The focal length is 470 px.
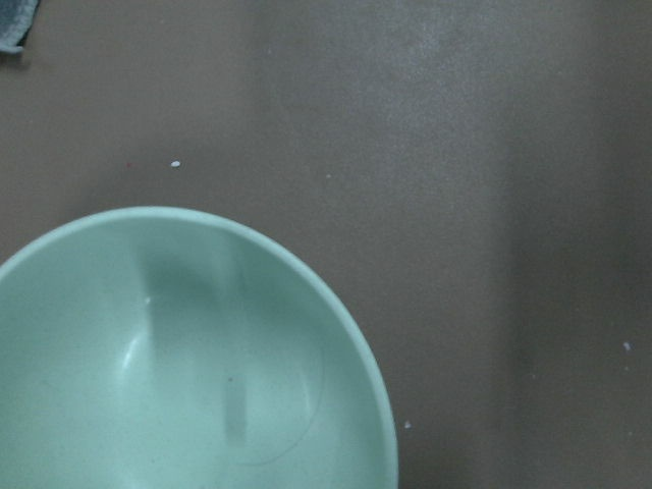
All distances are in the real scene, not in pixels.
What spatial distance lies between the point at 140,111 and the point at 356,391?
0.140m

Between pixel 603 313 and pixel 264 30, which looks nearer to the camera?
pixel 603 313

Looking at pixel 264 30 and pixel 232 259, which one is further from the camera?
pixel 264 30

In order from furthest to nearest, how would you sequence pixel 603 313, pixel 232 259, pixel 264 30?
1. pixel 264 30
2. pixel 603 313
3. pixel 232 259

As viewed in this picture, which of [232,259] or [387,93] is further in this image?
[387,93]

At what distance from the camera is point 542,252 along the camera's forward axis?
0.172 meters

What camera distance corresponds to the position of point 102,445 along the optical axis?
0.171 metres

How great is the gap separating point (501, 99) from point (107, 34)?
0.529 feet

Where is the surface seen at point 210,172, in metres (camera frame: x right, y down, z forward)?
(-0.046, -0.028, 0.187)

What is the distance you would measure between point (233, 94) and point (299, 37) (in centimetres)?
3.4

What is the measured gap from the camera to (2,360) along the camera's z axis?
145mm

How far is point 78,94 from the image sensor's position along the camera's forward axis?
19.5 centimetres

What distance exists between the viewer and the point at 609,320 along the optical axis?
0.168m

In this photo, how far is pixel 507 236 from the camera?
173 millimetres

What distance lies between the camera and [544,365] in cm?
16.9

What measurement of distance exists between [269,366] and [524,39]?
156 millimetres

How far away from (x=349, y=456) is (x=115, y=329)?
0.307ft

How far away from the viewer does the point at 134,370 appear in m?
0.177

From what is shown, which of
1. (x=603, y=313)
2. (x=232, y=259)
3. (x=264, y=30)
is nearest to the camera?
(x=232, y=259)

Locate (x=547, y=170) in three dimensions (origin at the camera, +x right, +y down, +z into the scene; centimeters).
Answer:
(8.1, -2.7, 17.3)

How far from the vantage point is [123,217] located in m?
0.130

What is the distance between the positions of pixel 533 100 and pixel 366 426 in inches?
5.16

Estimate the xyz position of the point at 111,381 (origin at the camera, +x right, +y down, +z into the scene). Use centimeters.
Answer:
(-8.0, 5.1, 17.4)
